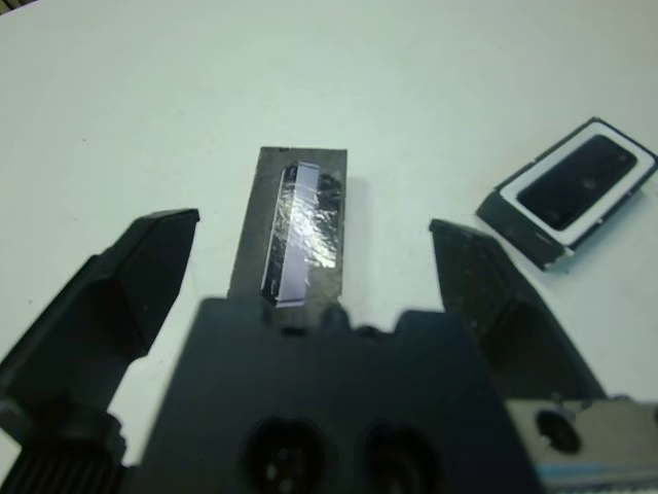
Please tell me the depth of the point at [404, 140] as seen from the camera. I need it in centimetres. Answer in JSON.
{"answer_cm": 21.4}
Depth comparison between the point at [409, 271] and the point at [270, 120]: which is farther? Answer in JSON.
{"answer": "point at [270, 120]"}
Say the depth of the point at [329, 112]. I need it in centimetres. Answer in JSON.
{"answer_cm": 23.2}
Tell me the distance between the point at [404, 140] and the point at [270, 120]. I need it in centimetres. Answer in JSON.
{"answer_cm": 10.1}
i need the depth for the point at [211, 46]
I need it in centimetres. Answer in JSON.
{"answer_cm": 28.6}
